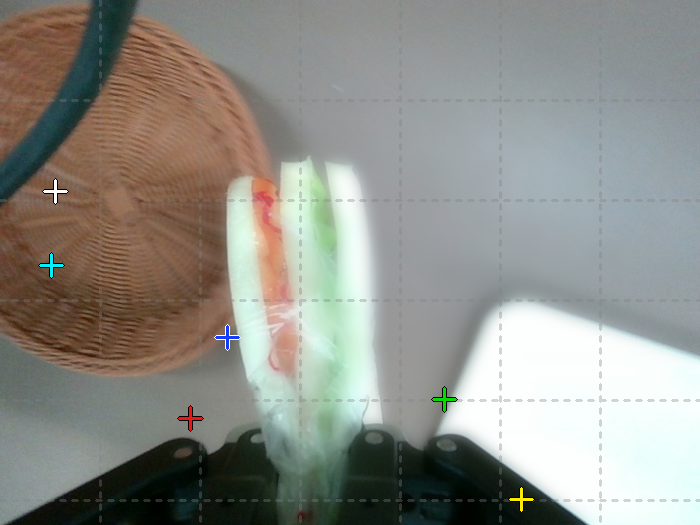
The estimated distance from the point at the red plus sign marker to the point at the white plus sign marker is 0.250 m.
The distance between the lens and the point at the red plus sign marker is 0.431 m.
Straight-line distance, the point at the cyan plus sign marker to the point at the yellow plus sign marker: 0.440 m.
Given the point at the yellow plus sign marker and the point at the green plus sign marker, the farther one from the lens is the point at the green plus sign marker.
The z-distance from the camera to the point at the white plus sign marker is 0.378 m.
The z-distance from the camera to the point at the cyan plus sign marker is 0.392 m.
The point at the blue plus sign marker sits 0.411 m from the camera.
